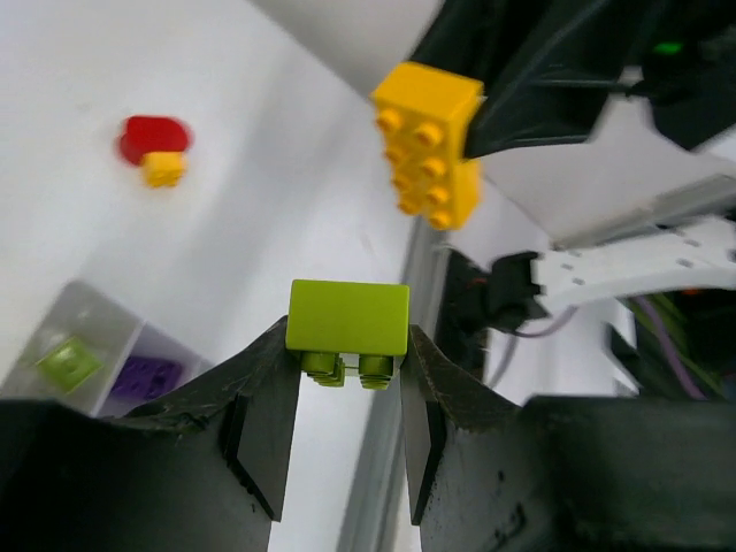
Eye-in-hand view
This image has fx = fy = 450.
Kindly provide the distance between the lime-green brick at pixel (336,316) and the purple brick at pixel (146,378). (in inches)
11.2 inches.
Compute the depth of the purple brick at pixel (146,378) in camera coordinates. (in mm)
345 millimeters.
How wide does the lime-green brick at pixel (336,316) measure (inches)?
0.7 inches.
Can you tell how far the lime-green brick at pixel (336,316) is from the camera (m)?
0.120 meters.
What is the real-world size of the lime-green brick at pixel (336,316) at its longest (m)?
0.031 meters.
